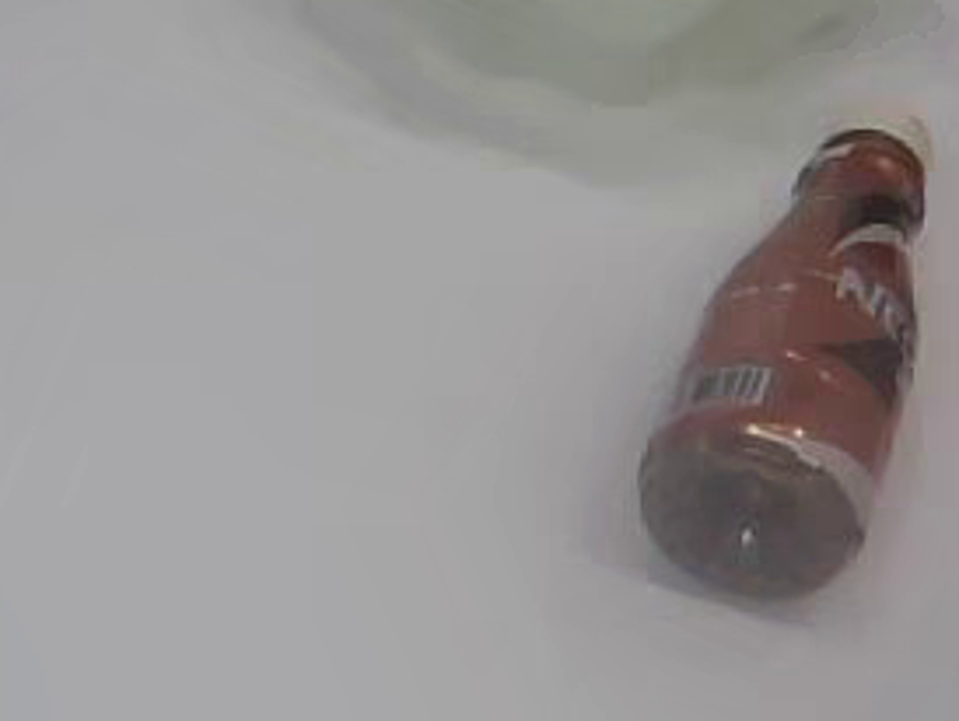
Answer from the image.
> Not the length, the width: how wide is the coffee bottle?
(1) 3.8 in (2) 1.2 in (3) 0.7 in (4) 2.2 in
4
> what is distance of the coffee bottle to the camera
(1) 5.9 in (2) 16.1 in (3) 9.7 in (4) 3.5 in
2
